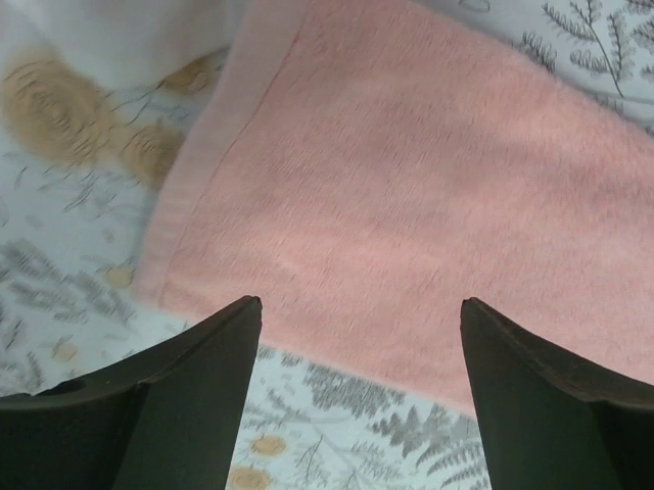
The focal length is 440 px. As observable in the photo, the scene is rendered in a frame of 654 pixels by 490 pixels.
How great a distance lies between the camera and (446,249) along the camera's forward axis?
0.207 m

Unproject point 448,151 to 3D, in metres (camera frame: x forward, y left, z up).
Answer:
(0.185, -0.052, 0.040)

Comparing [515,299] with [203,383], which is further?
[515,299]

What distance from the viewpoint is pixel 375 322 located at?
8.97 inches

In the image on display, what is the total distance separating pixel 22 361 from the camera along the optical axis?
0.252 metres

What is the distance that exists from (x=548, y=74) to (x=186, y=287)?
190 millimetres

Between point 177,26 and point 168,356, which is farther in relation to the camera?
point 177,26

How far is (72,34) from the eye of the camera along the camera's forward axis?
17.2 cm

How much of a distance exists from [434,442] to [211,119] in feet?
0.753

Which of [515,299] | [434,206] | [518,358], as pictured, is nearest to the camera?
[518,358]

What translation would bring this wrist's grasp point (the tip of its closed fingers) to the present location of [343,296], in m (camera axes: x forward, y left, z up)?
(0.074, 0.003, -0.005)

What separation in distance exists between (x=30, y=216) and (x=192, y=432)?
163mm

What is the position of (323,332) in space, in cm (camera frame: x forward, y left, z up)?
(23.3, 0.1, -4.6)

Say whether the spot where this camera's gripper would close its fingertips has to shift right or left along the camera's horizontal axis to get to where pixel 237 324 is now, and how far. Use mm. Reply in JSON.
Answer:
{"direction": "left", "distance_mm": 36}

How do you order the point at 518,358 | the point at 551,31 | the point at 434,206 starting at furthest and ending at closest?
the point at 434,206 > the point at 551,31 > the point at 518,358

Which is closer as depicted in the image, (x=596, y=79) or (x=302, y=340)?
(x=596, y=79)

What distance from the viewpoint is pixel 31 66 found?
0.585ft

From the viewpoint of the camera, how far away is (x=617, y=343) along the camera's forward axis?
0.226 metres

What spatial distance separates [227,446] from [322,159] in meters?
0.118

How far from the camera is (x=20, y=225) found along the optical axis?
0.694ft

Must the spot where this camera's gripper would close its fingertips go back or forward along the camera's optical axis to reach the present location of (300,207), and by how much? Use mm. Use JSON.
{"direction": "forward", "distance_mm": 52}

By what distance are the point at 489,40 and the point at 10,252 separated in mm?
233

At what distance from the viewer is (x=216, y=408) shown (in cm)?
10.9

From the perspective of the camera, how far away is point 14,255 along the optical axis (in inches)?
8.65

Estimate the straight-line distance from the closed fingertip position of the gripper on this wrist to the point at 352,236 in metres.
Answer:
0.063

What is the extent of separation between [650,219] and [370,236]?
0.132 m

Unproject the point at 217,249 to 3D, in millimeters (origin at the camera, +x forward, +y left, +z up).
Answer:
(213, 51, -2)
